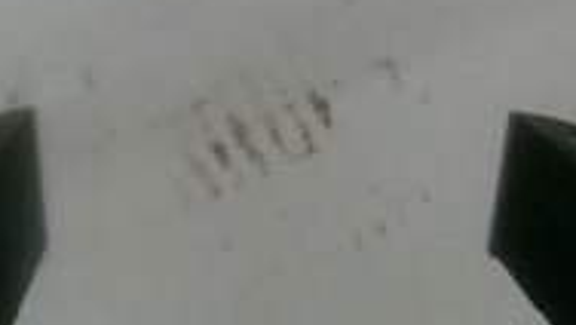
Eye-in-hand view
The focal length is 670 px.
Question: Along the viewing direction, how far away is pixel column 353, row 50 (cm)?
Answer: 27.8

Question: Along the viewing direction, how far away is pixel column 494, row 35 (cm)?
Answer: 28.8

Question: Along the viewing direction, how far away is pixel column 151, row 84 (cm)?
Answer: 26.5

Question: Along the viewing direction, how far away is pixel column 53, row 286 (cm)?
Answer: 25.7

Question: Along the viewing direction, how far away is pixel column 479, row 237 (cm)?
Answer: 28.5

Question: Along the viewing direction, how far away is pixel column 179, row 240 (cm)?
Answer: 26.5

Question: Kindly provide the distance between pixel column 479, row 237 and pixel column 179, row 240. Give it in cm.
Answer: 12.2

